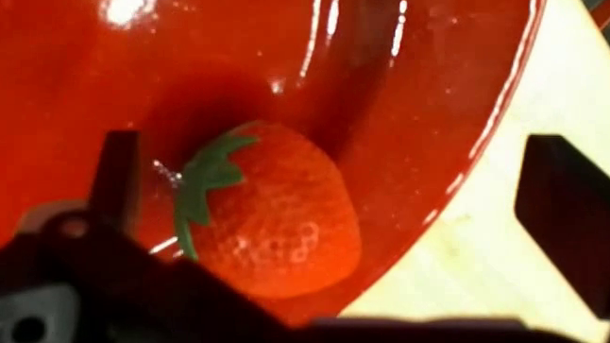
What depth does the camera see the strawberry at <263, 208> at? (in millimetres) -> 164 mm.
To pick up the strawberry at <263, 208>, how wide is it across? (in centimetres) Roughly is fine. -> 4 cm.
